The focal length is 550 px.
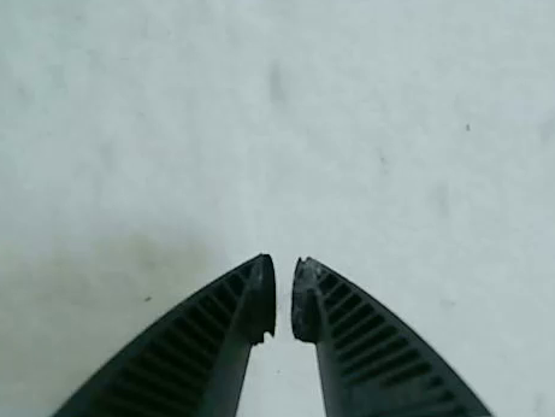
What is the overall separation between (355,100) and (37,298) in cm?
10.5

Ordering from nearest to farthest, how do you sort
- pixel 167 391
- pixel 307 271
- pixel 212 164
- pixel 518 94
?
pixel 167 391 < pixel 307 271 < pixel 212 164 < pixel 518 94

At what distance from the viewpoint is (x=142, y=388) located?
92 mm

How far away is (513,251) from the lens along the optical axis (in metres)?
0.179

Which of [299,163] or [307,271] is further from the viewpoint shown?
[299,163]

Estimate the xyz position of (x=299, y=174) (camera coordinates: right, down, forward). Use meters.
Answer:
(0.006, -0.010, 0.160)

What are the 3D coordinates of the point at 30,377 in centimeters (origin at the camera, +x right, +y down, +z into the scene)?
(-5.8, 4.0, 13.2)

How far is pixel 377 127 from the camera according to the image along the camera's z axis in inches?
6.69

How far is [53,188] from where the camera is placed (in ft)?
0.458

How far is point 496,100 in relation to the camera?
0.185 metres

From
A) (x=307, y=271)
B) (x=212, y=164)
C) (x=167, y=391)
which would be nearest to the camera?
(x=167, y=391)

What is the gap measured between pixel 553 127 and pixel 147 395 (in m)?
0.166

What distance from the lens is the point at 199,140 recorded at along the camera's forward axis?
6.00 inches

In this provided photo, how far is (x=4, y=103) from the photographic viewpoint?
0.139 meters

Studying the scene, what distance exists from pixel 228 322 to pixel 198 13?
3.64 inches

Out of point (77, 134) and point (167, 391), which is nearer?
point (167, 391)

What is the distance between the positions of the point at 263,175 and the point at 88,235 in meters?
0.049

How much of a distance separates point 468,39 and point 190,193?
0.110m

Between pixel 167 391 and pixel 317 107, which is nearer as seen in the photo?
pixel 167 391

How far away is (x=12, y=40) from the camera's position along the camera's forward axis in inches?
5.58

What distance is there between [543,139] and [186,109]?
0.124m

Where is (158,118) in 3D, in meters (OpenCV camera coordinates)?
(-0.032, -0.024, 0.150)

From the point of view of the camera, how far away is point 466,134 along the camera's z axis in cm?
18.0
